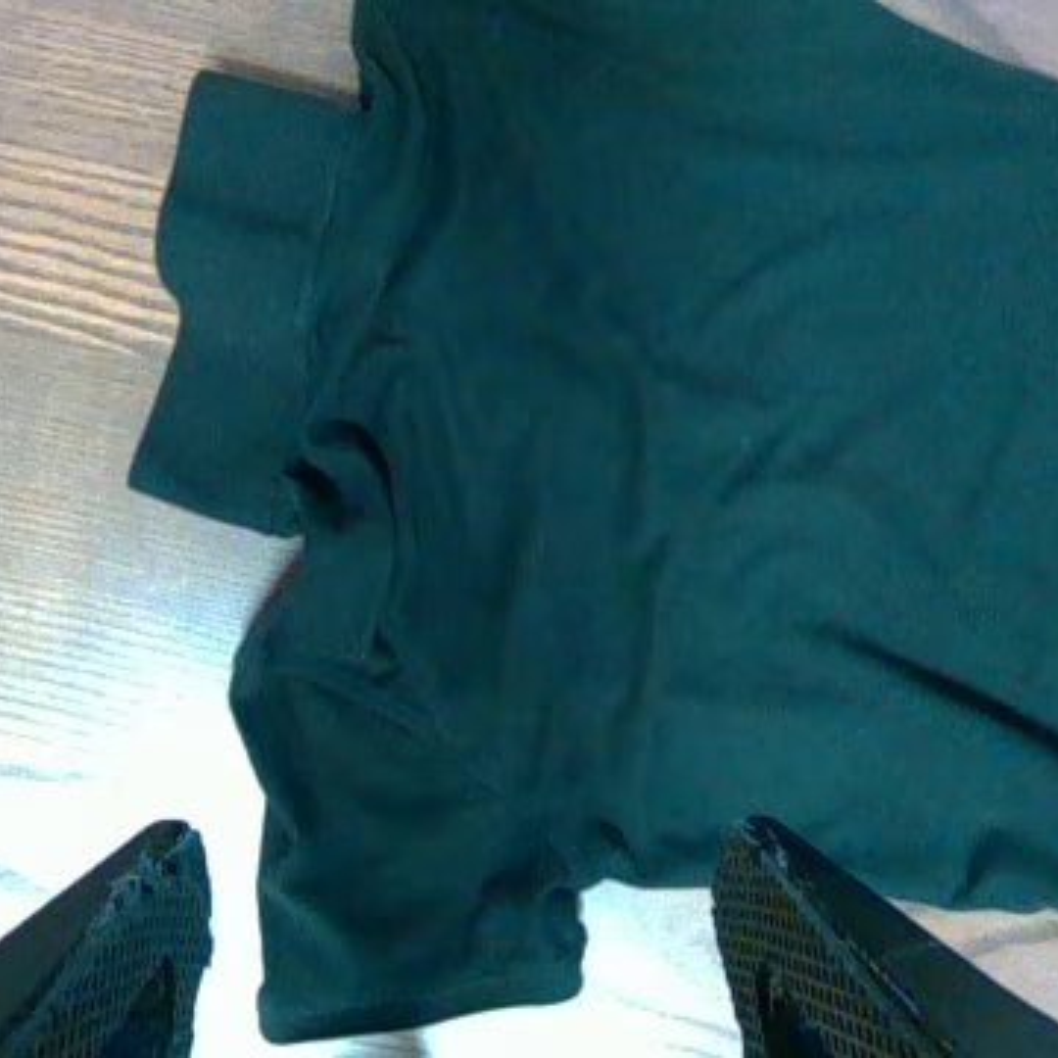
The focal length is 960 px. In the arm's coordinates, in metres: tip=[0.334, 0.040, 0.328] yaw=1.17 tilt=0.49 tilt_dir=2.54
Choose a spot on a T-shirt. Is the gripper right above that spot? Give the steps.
T-shirt: at (789, 377)
Spot straight below the gripper: (381, 620)
Offset right in the picture ≈ 0.189 m
Offset up in the picture ≈ 0.114 m
Picture right, in the arm's axes = (cos(yaw), sin(yaw)) = (cos(1.17), sin(1.17)) = (0.390, 0.921)
Picture up, in the arm's axes = (-sin(yaw), cos(yaw)) = (-0.921, 0.390)
Move = offset right × picture right + offset up × picture up = 0.189 × (0.390, 0.921) + 0.114 × (-0.921, 0.390) = (-0.031, 0.219) m
Goal = tip + move = (0.334, 0.040) + (-0.031, 0.219) = (0.303, 0.259) m
Distance to move = √((-0.031)² + 0.219²) = 0.221 m
Lined up (within 0.02 m)? 0.221 ≥ 0.02, so no
